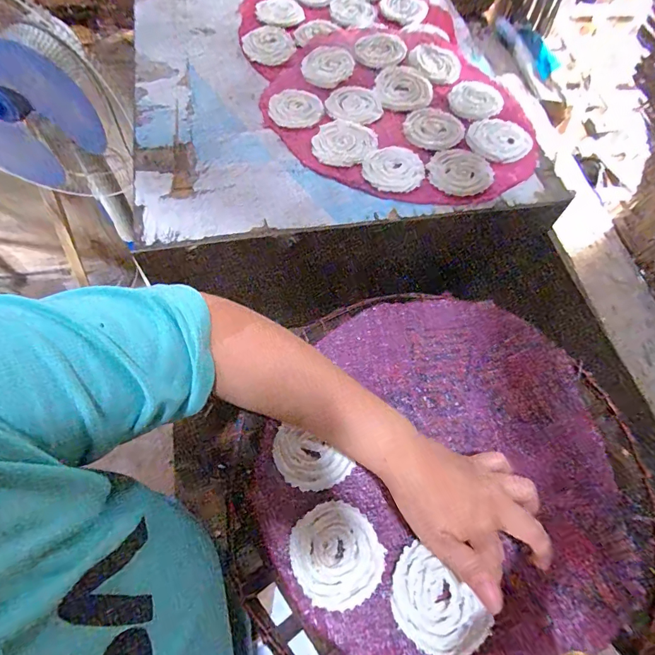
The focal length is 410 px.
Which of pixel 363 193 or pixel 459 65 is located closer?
pixel 363 193

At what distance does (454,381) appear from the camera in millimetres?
426

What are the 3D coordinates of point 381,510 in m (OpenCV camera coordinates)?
(0.048, 0.164, 0.365)

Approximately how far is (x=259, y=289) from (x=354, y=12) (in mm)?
521

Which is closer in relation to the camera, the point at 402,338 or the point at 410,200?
the point at 402,338

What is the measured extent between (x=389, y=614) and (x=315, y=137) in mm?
519

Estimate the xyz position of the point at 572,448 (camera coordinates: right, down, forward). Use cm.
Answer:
(23.7, 11.7, 39.6)

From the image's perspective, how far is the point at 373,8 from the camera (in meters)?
0.664

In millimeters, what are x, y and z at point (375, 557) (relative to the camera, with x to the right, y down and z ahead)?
(40, 192, 341)

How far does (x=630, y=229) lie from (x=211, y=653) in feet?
2.573

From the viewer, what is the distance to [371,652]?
1.031ft

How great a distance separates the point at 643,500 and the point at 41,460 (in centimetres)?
46.9

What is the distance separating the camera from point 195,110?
1.796ft

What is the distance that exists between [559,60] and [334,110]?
601 millimetres

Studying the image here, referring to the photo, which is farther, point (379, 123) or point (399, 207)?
point (379, 123)

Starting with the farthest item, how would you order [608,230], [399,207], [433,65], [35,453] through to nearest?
1. [608,230]
2. [433,65]
3. [399,207]
4. [35,453]

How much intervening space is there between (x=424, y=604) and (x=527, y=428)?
0.187m

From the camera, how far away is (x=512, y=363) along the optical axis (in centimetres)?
43.2

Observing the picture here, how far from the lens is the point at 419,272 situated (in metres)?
0.469

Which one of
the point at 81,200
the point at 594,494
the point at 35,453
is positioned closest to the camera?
the point at 35,453

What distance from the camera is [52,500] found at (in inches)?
7.75

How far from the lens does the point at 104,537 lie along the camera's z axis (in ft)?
0.724

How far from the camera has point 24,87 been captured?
670 mm
